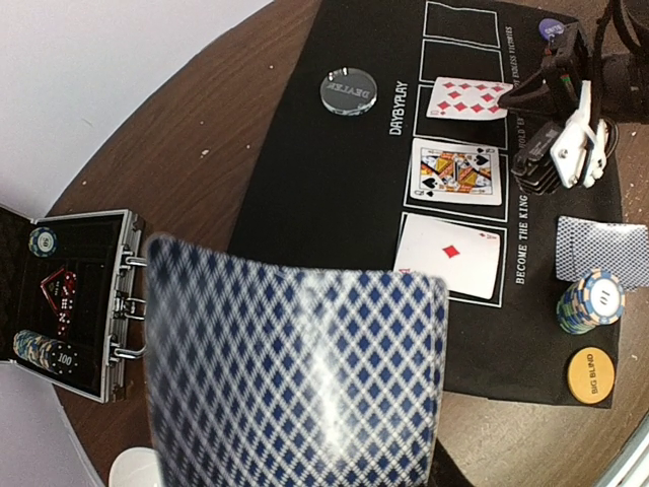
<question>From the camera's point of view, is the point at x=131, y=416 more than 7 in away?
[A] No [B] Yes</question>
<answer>[B]</answer>
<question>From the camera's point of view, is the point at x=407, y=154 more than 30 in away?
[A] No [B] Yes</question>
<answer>[A]</answer>
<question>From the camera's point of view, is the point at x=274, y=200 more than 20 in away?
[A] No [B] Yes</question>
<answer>[A]</answer>
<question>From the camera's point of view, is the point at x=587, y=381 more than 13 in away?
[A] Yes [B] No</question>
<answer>[B]</answer>
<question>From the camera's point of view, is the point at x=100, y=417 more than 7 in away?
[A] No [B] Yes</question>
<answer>[B]</answer>
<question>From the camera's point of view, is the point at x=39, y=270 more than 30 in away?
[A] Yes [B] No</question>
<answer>[B]</answer>
